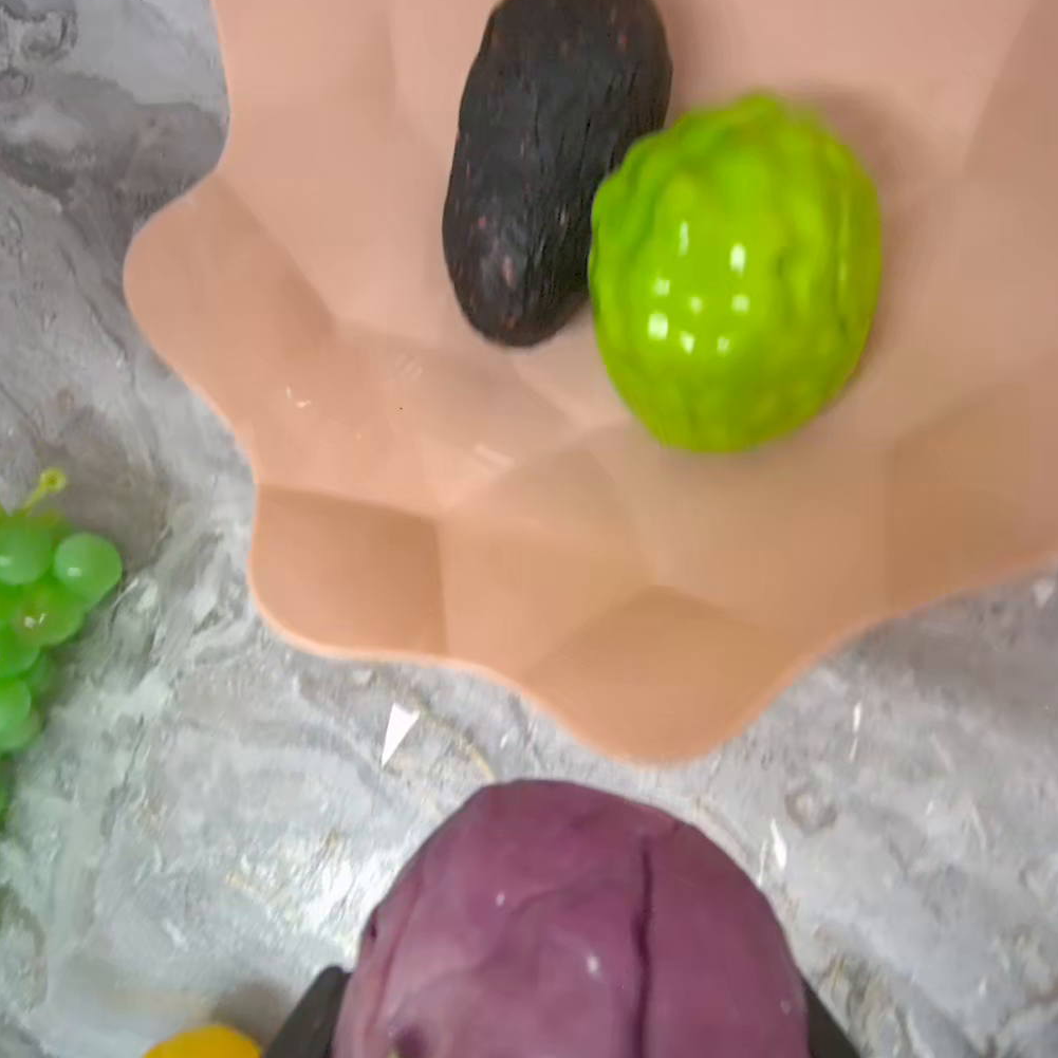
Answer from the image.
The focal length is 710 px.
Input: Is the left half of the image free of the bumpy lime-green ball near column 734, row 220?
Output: yes
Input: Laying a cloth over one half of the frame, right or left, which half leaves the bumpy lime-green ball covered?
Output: right
